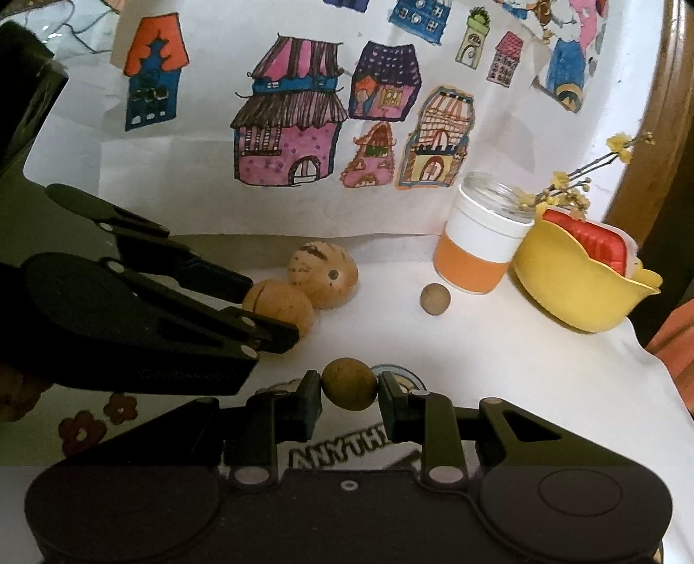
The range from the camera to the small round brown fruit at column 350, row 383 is 0.131 m.
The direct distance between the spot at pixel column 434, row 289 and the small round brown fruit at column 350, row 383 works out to 0.167 m.
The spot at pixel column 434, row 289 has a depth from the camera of 0.277 m.
